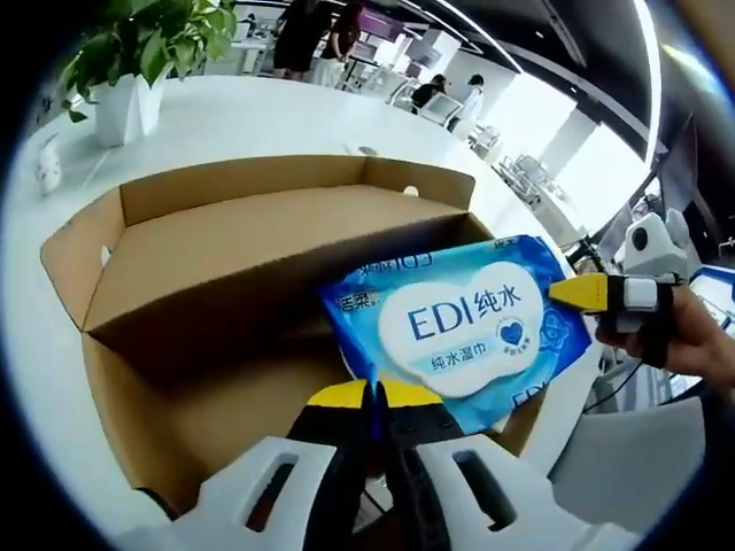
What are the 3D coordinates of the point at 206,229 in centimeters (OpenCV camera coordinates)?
(-11.8, -3.1, 13.7)

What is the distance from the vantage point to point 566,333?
128 millimetres

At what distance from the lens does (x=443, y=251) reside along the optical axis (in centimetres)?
15.1

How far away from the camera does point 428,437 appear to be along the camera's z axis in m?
0.06

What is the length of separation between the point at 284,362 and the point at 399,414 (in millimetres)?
113

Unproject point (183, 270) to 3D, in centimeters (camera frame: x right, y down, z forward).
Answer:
(-9.4, -0.2, 9.1)

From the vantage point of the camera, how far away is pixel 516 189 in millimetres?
3405

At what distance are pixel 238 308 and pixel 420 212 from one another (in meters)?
0.15

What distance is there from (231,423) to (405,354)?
125 mm

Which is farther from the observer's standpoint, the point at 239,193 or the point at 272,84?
the point at 272,84

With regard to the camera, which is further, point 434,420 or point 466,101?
point 466,101

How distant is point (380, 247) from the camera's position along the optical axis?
0.545 feet

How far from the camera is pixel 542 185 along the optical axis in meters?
3.33

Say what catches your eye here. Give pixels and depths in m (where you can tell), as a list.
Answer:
- potted plant [132,69]
- brown cardboard shoe box [230,264]: 0.102 m

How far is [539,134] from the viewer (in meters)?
3.51

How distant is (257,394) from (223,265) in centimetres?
9.5

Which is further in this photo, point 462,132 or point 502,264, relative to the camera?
point 462,132

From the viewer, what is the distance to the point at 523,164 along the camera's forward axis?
346.2cm
